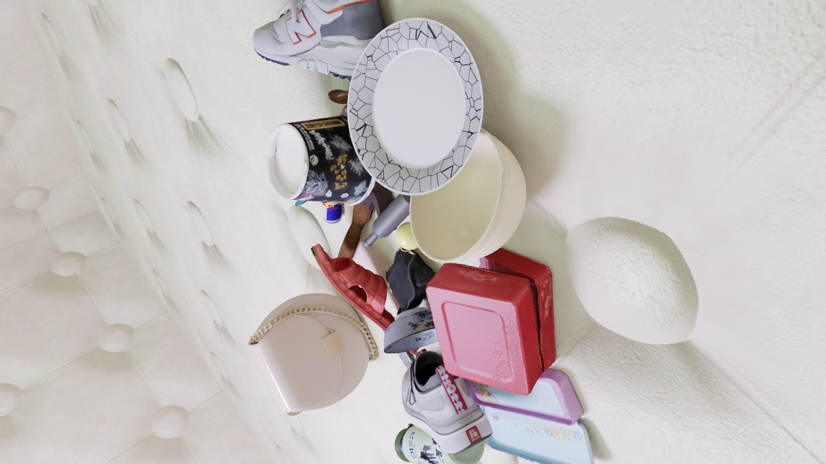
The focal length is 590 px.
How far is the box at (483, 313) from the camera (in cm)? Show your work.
Opposite edges: (501, 249), (502, 389)
Actual size ≈ 17.4 cm
Size in the image = √((502 - 501)² + (389 - 249)²) = 140 px
Distance = focal length × actual size / size in the image = 590 × 17.4 / 140 = 73.3 cm
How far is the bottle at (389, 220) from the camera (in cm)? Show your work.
Opposite edges: (409, 196), (365, 246)
Actual size ≈ 9.6 cm
Size in the image = √((409 - 365)² + (246 - 196)²) = 67 px
Distance = focal length × actual size / size in the image = 590 × 9.6 / 67 = 84.5 cm
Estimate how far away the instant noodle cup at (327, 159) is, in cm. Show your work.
Opposite edges: (269, 177), (371, 177)
Actual size ≈ 14.5 cm
Size in the image = 371 - 269 = 102 px
Distance = focal length × actual size / size in the image = 590 × 14.5 / 102 = 83.9 cm
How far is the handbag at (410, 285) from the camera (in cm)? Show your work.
Opposite edges: (398, 249), (398, 314)
Actual size ≈ 9.8 cm
Size in the image = 314 - 249 = 65 px
Distance = focal length × actual size / size in the image = 590 × 9.8 / 65 = 89.0 cm
